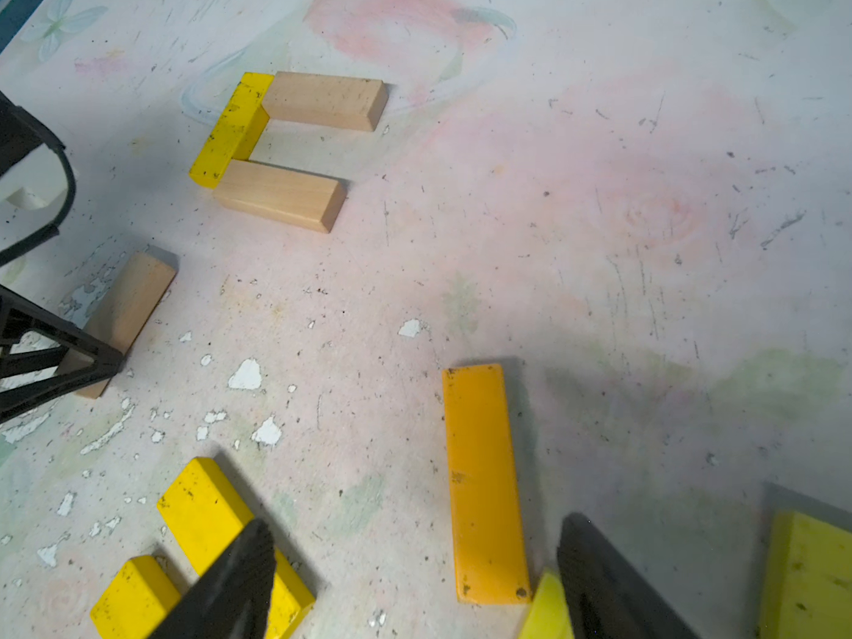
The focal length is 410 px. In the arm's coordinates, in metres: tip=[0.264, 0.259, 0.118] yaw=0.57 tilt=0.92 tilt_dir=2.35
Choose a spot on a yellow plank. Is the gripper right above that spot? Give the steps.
Yellow plank: pixel (243, 121)
Where the gripper would land: (461, 516)
Error right in the picture ≈ -0.149 m
Error up in the picture ≈ 0.240 m
Picture right, in the arm's axes = (cos(yaw), sin(yaw)) = (cos(0.57), sin(0.57)) = (0.842, 0.540)
Picture up, in the arm's axes = (-sin(yaw), cos(yaw)) = (-0.540, 0.842)
Move = error right × picture right + error up × picture up = -0.149 × (0.842, 0.540) + 0.240 × (-0.540, 0.842) = (-0.255, 0.122) m
New position = tip + move = (0.264, 0.259) + (-0.255, 0.122) = (0.009, 0.381) m
Distance to move = √((-0.255)² + 0.122²) = 0.283 m
Lined up (within 0.02 m)? 0.283 ≥ 0.02, so no
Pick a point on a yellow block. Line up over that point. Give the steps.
Yellow block: pixel (483, 479)
Where the gripper would land: (461, 516)
Error right in the picture ≈ 0.010 m
Error up in the picture ≈ 0.014 m
Picture right, in the arm's axes = (cos(yaw), sin(yaw)) = (cos(0.57), sin(0.57)) = (0.842, 0.540)
Picture up, in the arm's axes = (-sin(yaw), cos(yaw)) = (-0.540, 0.842)
Move = error right × picture right + error up × picture up = 0.010 × (0.842, 0.540) + 0.014 × (-0.540, 0.842) = (0.001, 0.017) m
New position = tip + move = (0.264, 0.259) + (0.001, 0.017) = (0.265, 0.276) m
Distance to move = √(0.001² + 0.017²) = 0.017 m
Already lined up (within 0.02 m)? 0.017 < 0.02, so yes
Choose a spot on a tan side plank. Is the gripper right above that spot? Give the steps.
Tan side plank: pixel (345, 103)
Where the gripper would land: (461, 516)
Error right in the picture ≈ -0.068 m
Error up in the picture ≈ 0.236 m
Picture right, in the arm's axes = (cos(yaw), sin(yaw)) = (cos(0.57), sin(0.57)) = (0.842, 0.540)
Picture up, in the arm's axes = (-sin(yaw), cos(yaw)) = (-0.540, 0.842)
Move = error right × picture right + error up × picture up = -0.068 × (0.842, 0.540) + 0.236 × (-0.540, 0.842) = (-0.185, 0.162) m
New position = tip + move = (0.264, 0.259) + (-0.185, 0.162) = (0.079, 0.421) m
Distance to move = √((-0.185)² + 0.162²) = 0.246 m
Lined up (within 0.02 m)? 0.246 ≥ 0.02, so no
